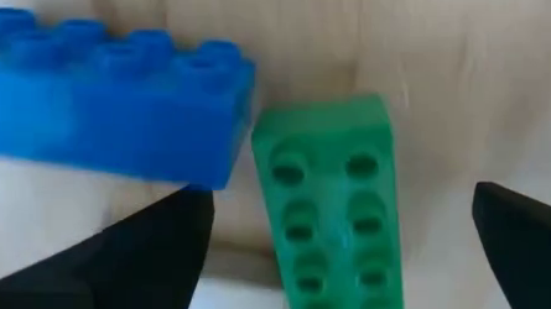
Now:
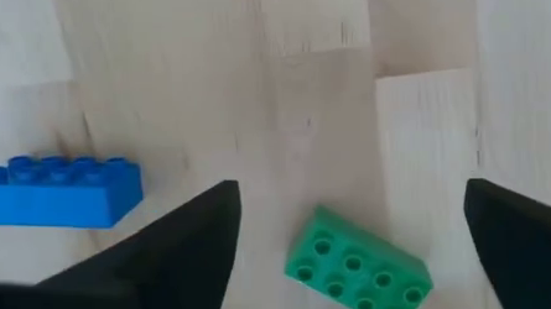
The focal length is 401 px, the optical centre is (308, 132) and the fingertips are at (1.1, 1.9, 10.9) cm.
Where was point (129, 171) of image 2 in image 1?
[244, 73]
